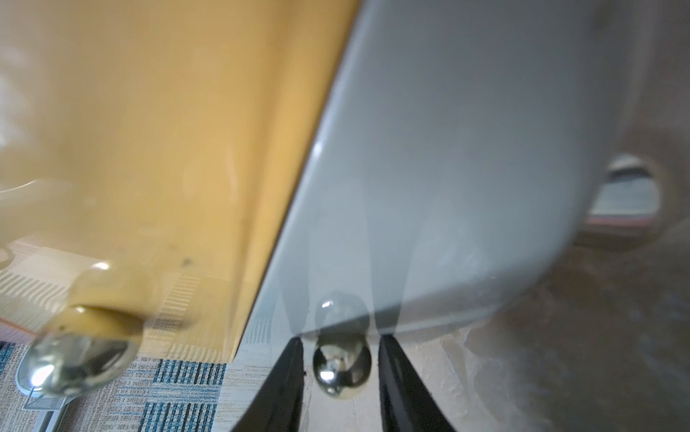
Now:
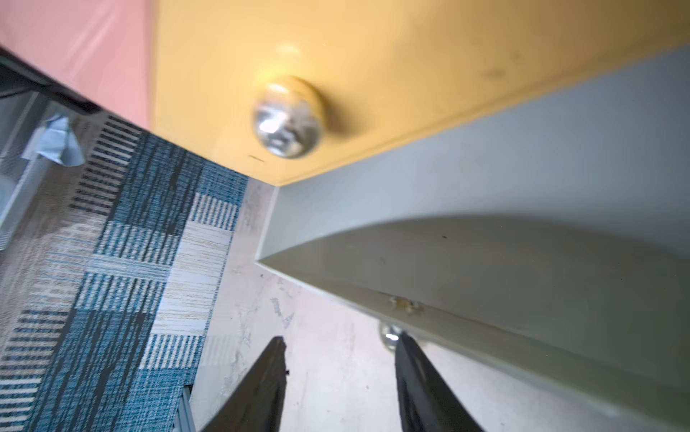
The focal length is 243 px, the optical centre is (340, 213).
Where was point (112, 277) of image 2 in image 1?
[169, 404]
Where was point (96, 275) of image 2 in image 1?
[155, 404]
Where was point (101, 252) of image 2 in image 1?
[160, 379]
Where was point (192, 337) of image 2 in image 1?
out of view
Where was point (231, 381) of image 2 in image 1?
out of view
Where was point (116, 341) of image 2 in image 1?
out of view
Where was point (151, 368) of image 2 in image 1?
out of view
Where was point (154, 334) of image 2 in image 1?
out of view
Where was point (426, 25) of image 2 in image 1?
moved
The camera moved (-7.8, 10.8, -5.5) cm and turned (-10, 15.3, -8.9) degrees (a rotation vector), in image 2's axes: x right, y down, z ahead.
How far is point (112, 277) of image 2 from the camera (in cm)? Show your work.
Match in image 1: (169, 404)
Lens distortion: small, but non-square pixels can throw off triangulation
Depth ≈ 52.6 cm
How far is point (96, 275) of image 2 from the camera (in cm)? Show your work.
Match in image 1: (155, 404)
Lens distortion: small, but non-square pixels can throw off triangulation
Depth ≈ 51.1 cm
